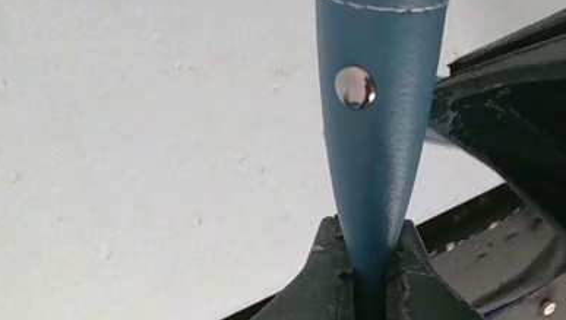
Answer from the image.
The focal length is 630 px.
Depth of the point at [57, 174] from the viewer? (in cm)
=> Somewhere near 24.4cm.
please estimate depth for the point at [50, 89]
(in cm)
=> Approximately 23.5cm.
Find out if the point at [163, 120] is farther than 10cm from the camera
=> Yes.
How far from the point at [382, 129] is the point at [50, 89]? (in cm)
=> It's about 17.0cm.
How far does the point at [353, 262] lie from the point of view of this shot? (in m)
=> About 0.111m from the camera.
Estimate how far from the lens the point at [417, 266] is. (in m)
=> Estimated at 0.111m.
